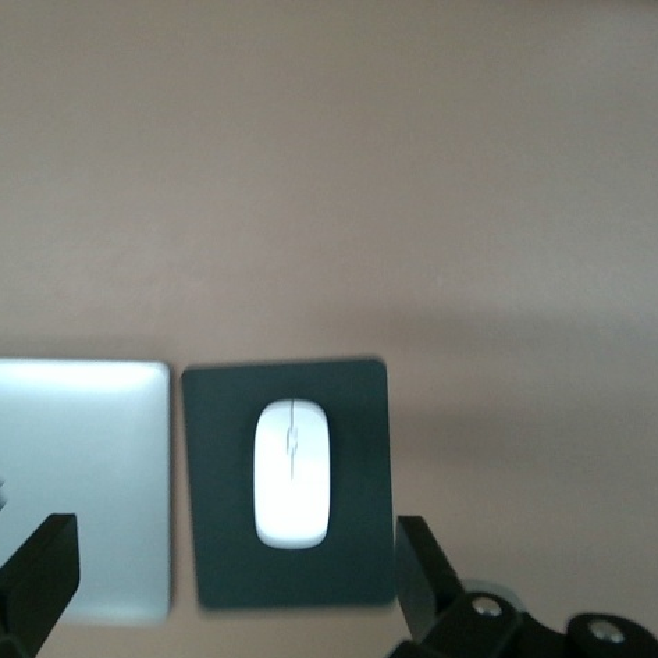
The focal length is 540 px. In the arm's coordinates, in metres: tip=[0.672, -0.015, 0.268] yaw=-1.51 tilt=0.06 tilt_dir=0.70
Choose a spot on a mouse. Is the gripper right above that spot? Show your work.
Mouse: pixel (291, 438)
Going straight down, the gripper lands at: (270, 406)
Gap right in the picture ≈ 0.016 m
Gap up in the picture ≈ -0.025 m
Picture right, in the arm's axes = (cos(yaw), sin(yaw)) = (cos(-1.51), sin(-1.51)) = (0.061, -0.998)
Picture up, in the arm's axes = (-sin(yaw), cos(yaw)) = (0.998, 0.061)
Move = gap right * picture right + gap up * picture up = 0.016 * (0.061, -0.998) + (-0.025) * (0.998, 0.061) = (-0.024, -0.017) m
Target = tip + move = (0.672, -0.015) + (-0.024, -0.017) = (0.648, -0.032) m
Length of the move = sqrt((-0.024)^2 + (-0.017)^2) = 0.029 m
Lined up (within 0.02 m)? 0.029 >= 0.02, so no
